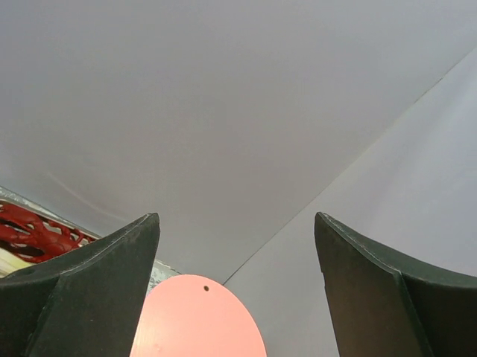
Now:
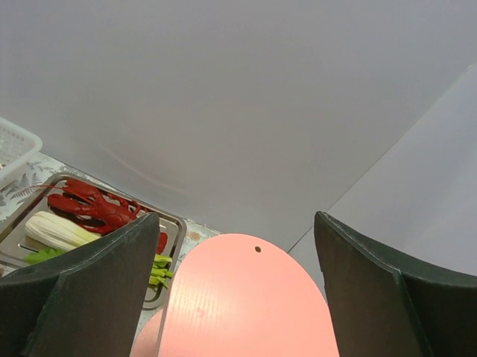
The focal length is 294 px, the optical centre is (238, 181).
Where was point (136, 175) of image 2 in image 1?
[80, 202]
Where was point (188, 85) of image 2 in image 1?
[145, 126]
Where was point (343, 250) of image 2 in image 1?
on the gripper
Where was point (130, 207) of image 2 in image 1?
[72, 235]
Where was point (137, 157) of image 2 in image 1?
[84, 185]
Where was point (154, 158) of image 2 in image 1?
[103, 188]
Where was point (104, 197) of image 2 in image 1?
[44, 224]
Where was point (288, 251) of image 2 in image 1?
[226, 281]
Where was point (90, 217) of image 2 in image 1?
[26, 245]
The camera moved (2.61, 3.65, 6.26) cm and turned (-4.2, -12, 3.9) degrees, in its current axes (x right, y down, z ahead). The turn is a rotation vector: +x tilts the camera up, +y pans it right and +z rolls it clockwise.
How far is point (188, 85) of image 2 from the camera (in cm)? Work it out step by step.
Match in image 1: (145, 126)
Lens distortion: small
Corrected for the turn = (145, 126) rotated by (4.2, 12, -3.9) degrees = (204, 110)
Shift in y = 110 - 85 = 25 px
Pixels from centre = 110 - 181 = -71 px
Depth = (focal length * move down - pixels from centre * move ahead) / shift = (294 * 3.65 - (-71) * 6.26) / 25 = (1073.1 - (-444.46)) / 25 = 1517.56 / 25 = 60.7 cm
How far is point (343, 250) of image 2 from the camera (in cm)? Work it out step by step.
Match in image 1: it moves with the camera, so can't triangulate
Depth: about 10.7 cm
